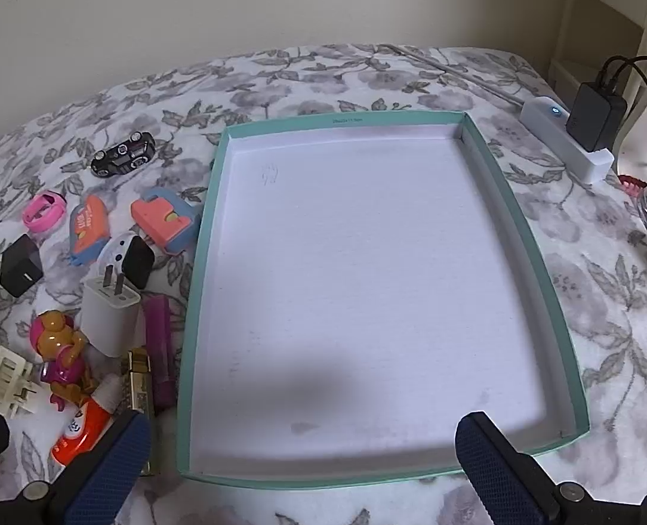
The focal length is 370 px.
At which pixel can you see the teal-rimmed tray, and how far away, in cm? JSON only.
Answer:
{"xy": [515, 219], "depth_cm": 25.1}

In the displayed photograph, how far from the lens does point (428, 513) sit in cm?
16.2

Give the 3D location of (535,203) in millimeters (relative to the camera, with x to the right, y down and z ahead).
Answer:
(189, -58, 289)

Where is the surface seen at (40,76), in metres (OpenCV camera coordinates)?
(-0.510, -0.371, 0.469)

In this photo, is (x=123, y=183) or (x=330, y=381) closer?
(x=330, y=381)

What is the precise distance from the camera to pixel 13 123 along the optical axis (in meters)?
0.520

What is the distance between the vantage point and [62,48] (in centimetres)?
44.2

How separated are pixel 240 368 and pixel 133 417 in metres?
0.135

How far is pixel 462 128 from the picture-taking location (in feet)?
1.081

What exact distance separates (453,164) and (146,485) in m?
0.350

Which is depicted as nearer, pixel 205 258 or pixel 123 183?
pixel 205 258

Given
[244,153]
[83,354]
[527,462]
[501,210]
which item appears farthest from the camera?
[244,153]

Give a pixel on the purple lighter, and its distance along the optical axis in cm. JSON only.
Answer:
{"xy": [160, 357], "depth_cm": 21.9}

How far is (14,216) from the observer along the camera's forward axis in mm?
326

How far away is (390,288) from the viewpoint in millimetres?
245

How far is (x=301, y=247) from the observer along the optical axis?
0.884 ft

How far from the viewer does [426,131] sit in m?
0.335

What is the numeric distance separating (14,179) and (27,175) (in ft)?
0.115

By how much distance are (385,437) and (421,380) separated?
0.134 feet
